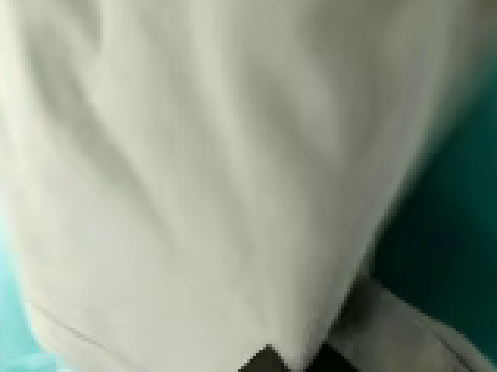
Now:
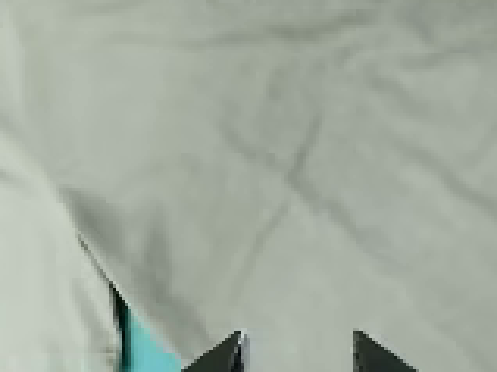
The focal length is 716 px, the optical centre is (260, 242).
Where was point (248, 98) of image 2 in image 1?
out of view
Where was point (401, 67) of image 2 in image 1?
out of view
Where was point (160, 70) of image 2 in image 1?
out of view
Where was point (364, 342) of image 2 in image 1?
on the gripper
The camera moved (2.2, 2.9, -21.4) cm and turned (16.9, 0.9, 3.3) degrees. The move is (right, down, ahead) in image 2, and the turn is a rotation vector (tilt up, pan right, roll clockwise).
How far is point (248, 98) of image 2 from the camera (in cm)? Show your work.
Same point in image 1: out of view, so can't triangulate
Depth ~ 40.3 cm
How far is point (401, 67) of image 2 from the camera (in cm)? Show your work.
Same point in image 1: out of view, so can't triangulate
Depth ~ 35.2 cm
